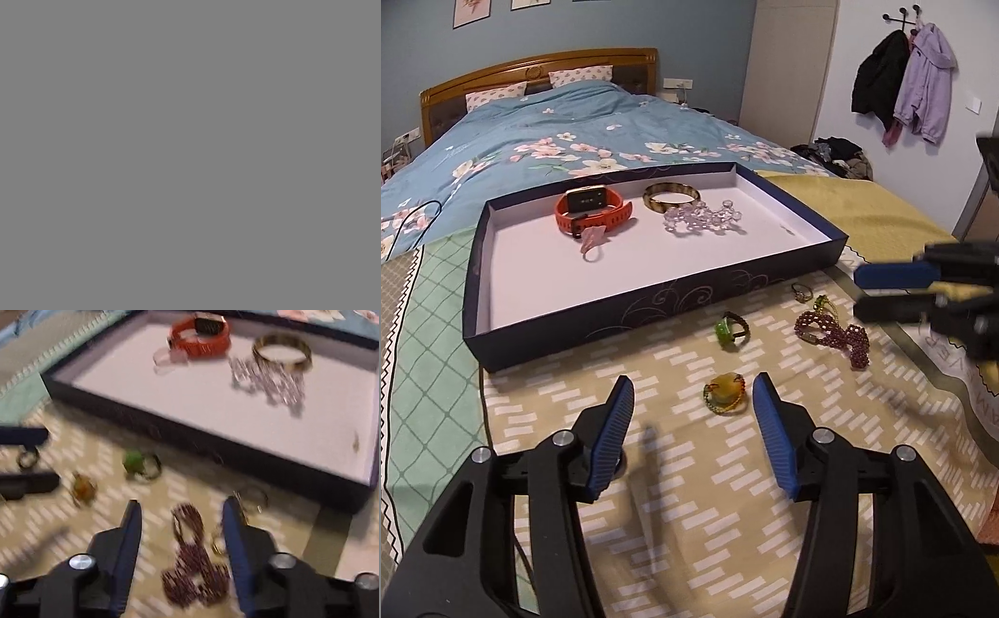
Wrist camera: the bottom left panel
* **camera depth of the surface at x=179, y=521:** 175 millimetres.
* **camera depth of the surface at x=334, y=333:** 251 millimetres.
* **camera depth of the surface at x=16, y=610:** 64 millimetres.
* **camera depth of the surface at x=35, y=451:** 230 millimetres.
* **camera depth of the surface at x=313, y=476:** 155 millimetres.
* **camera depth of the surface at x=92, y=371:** 298 millimetres.
